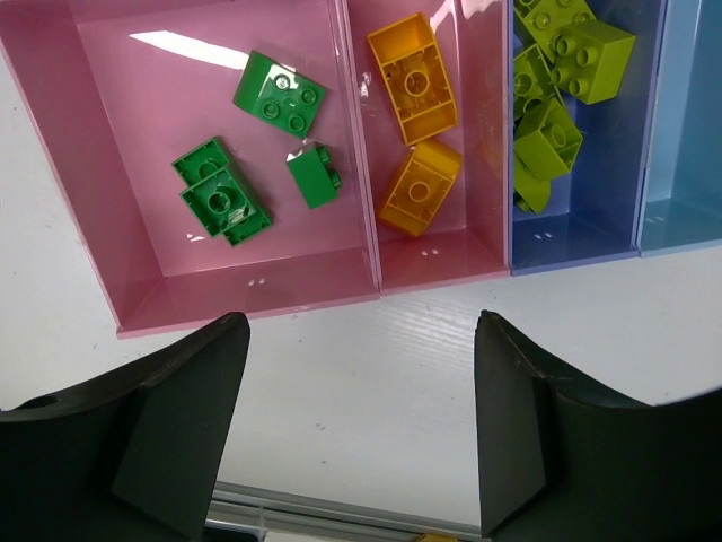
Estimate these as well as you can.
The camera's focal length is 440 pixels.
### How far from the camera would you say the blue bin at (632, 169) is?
23.9 cm

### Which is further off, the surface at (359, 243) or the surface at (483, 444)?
the surface at (359, 243)

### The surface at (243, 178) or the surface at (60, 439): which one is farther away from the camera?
the surface at (243, 178)

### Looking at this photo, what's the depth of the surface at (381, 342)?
34.6 cm

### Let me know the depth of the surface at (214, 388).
12.0 cm

